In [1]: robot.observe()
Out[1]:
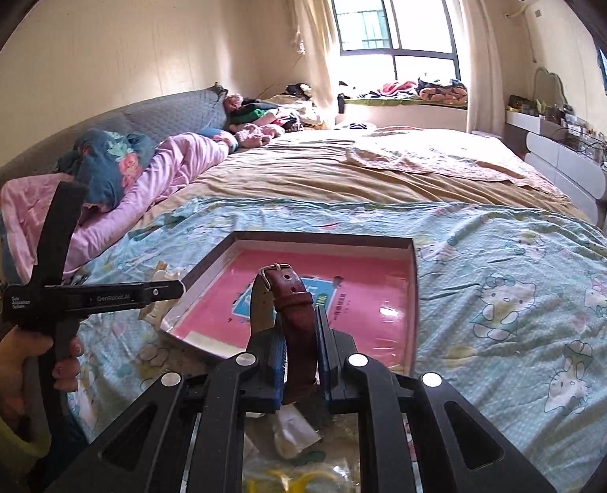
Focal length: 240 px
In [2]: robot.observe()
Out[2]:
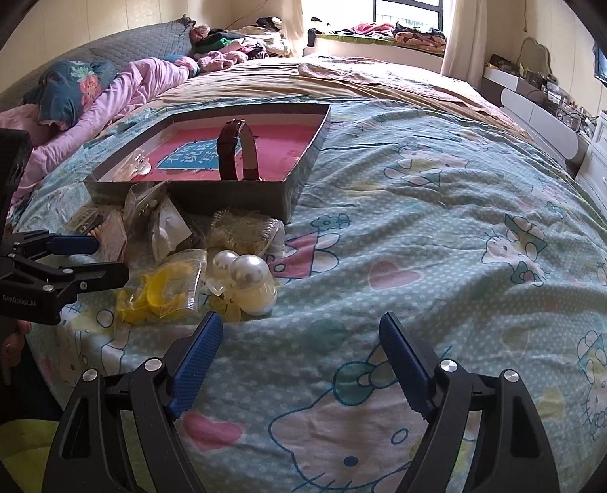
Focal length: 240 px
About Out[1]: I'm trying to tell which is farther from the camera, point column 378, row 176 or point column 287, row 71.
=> Point column 287, row 71
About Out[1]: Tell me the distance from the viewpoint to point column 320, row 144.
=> ~120.5 cm
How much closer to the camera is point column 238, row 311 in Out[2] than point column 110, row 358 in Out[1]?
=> 10.4 cm
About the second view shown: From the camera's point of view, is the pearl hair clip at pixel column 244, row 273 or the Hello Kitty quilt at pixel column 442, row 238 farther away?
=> The Hello Kitty quilt
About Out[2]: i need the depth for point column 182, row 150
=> ~31.0 cm
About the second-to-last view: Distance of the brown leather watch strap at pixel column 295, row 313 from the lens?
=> ~9.5 cm
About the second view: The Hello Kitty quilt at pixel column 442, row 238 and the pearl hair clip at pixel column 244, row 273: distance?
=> ~15.5 cm
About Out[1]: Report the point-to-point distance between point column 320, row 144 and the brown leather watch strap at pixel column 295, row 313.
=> ~124.9 cm
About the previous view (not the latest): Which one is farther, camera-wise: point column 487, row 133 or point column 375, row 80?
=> Point column 375, row 80
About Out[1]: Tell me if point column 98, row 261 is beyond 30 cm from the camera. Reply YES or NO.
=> YES
